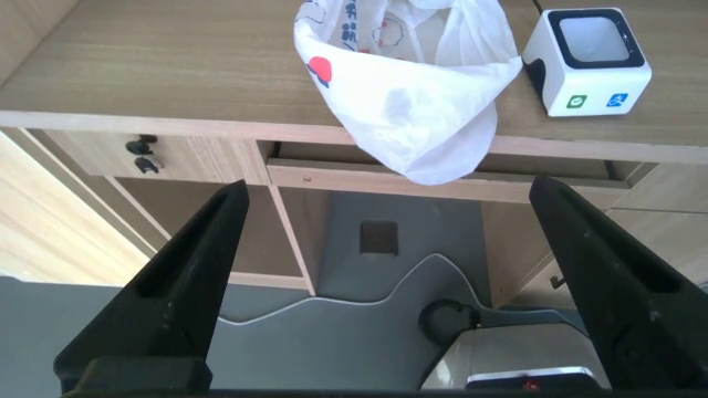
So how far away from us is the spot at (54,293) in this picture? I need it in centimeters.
107.9 cm.
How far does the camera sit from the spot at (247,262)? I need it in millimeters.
972 mm.
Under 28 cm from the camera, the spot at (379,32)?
No.
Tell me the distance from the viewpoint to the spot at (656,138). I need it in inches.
16.0 in.
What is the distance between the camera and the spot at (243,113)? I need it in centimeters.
43.1 cm.
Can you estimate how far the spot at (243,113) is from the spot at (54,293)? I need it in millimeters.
1055 mm.
